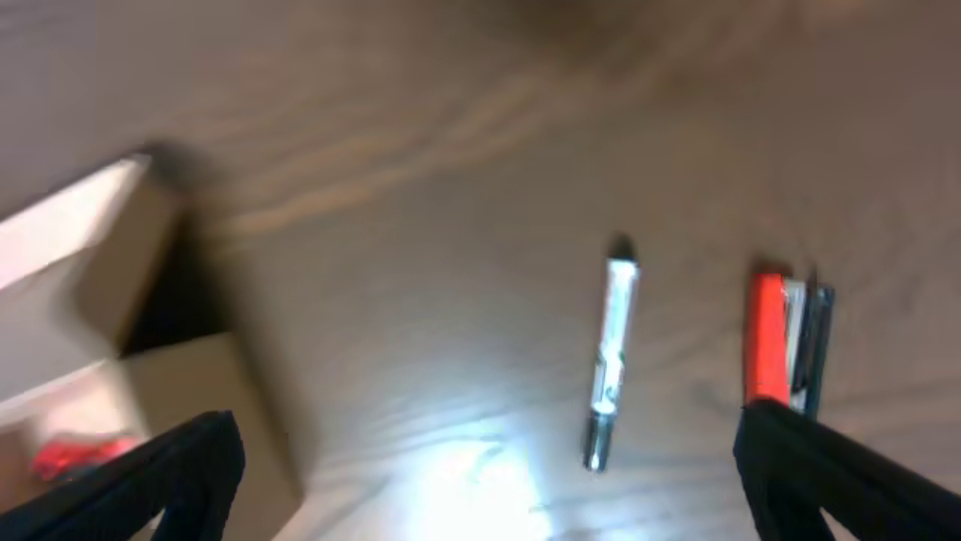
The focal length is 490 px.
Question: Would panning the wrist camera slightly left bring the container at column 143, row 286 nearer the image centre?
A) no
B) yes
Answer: B

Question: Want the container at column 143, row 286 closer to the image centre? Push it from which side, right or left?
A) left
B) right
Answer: A

